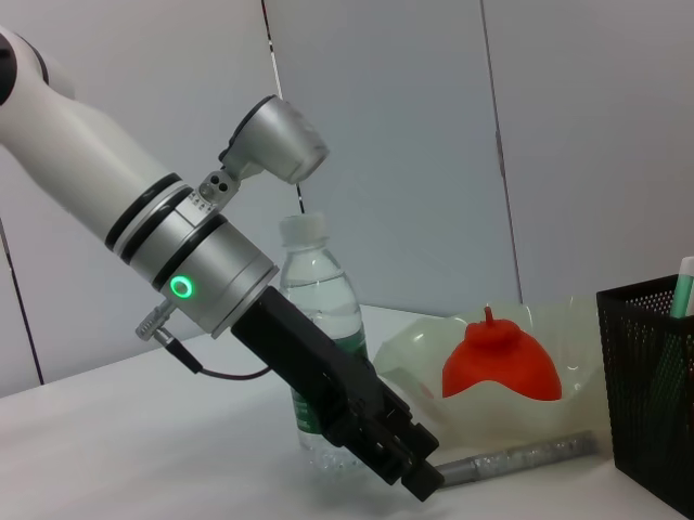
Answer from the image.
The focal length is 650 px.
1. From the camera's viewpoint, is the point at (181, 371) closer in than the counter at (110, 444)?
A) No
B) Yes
A) No
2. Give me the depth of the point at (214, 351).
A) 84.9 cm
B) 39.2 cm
A) 84.9 cm
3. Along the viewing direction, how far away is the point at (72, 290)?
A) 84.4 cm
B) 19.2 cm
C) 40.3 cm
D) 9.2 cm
A) 84.4 cm
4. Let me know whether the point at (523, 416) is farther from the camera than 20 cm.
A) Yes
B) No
A) Yes
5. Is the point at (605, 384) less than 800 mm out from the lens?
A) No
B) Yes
B) Yes
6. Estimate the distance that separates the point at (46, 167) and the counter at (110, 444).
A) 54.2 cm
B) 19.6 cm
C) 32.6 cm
C) 32.6 cm
